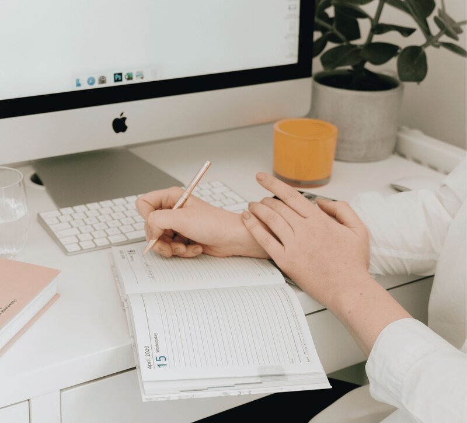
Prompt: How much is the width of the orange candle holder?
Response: 0.3 feet

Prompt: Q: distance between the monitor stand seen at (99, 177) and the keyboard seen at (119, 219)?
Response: 0.5 feet

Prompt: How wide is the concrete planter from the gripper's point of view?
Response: 0.5 feet

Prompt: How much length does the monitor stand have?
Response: 0.7 feet

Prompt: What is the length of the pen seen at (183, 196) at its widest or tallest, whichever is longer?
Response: 0.5 feet

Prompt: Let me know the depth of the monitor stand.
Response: 4.4 feet

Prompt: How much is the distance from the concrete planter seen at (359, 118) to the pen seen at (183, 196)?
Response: 1.4 feet

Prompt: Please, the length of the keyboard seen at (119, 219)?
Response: 0.9 feet

